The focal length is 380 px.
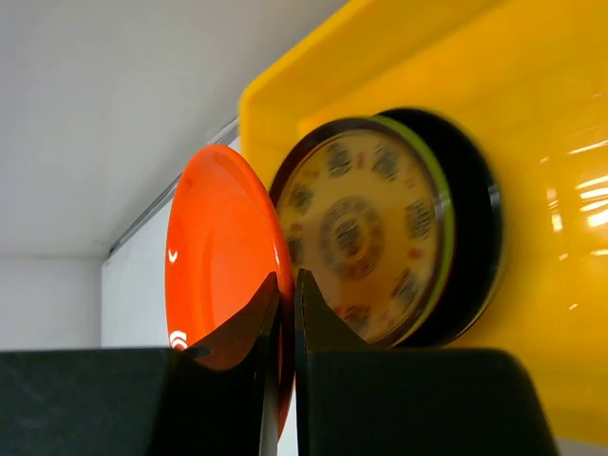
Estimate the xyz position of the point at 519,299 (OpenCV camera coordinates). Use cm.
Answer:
(11.7, 3.8, 20.5)

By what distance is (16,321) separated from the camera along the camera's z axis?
0.801 meters

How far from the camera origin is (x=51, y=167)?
0.525 metres

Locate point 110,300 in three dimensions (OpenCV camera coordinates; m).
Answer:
(-0.433, 0.155, 0.828)

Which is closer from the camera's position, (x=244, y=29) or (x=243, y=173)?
(x=243, y=173)

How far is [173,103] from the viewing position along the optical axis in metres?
0.434

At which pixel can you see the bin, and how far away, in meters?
(532, 114), 0.208 meters

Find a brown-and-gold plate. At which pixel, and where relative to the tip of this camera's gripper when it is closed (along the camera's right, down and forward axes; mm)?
[366,229], offset (42, -20, 79)

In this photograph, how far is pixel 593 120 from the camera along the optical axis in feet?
0.611

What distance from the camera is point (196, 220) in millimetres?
217

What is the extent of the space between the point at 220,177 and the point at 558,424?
20.8cm

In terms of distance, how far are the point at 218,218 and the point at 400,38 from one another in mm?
175

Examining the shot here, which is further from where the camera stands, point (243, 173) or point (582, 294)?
point (582, 294)

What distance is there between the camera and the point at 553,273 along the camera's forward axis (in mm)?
194

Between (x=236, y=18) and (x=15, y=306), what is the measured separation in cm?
82.1

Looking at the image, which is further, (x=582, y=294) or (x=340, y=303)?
(x=340, y=303)

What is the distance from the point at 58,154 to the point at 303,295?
521 mm

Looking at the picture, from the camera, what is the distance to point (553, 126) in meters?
0.199

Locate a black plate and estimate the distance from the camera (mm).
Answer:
[475, 210], 184 mm

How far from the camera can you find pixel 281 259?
12.3 cm
